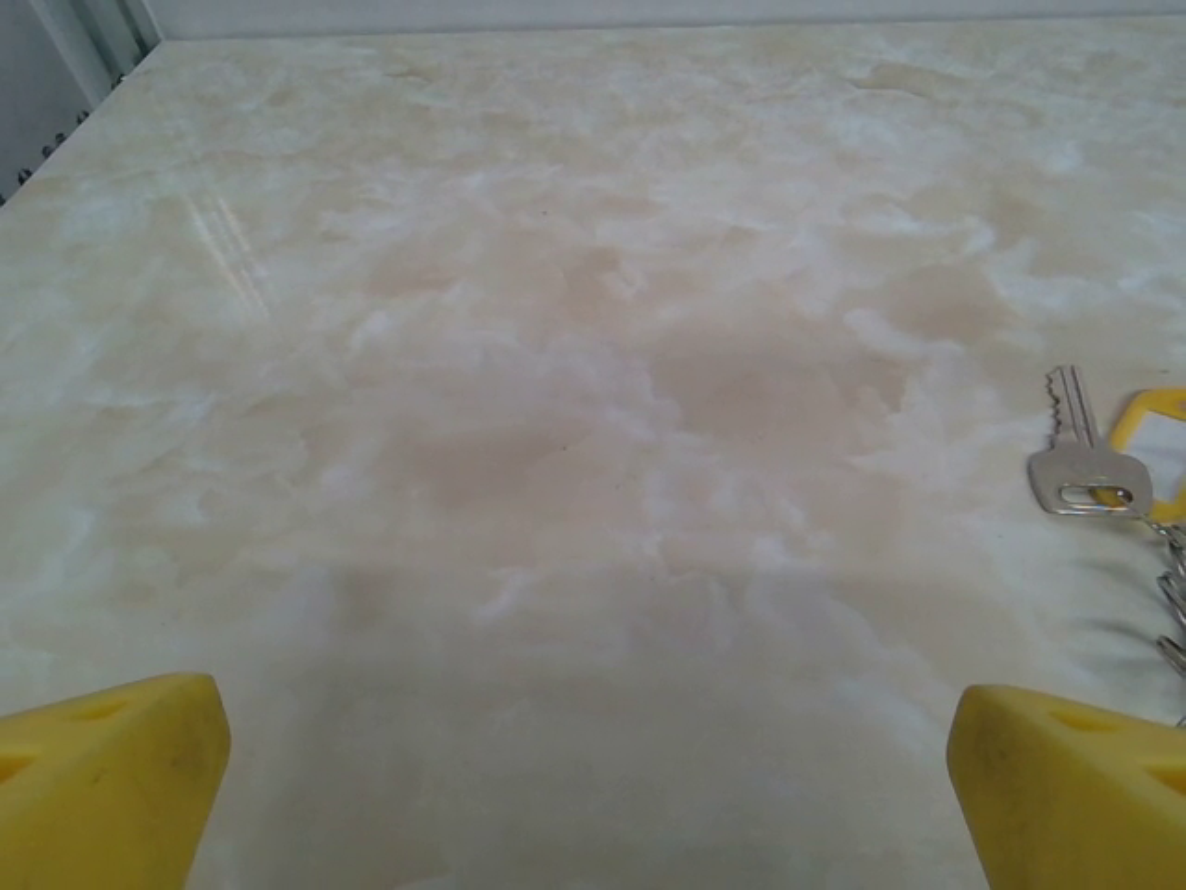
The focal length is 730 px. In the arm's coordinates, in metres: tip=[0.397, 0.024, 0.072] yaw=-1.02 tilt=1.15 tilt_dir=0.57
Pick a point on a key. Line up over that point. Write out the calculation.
Key: at (1070, 464)
Going straight down, the gripper lands at: (593, 829)
Error right in the image ≈ 0.121 m
Error up in the image ≈ 0.083 m
Image right, in the arm's axes = (cos(yaw), sin(yaw)) = (cos(-1.02), sin(-1.02)) = (0.523, -0.852)
Image up, in the arm's axes = (-sin(yaw), cos(yaw)) = (0.852, 0.523)
Move = error right × image right + error up × image up = 0.121 × (0.523, -0.852) + 0.083 × (0.852, 0.523) = (0.134, -0.060) m
Target = tip + move = (0.397, 0.024) + (0.134, -0.060) = (0.531, -0.036) m
Distance to move = √(0.134² + (-0.060)²) = 0.147 m
Lined up before the move (within 0.02 m)? 0.147 ≥ 0.02, so no
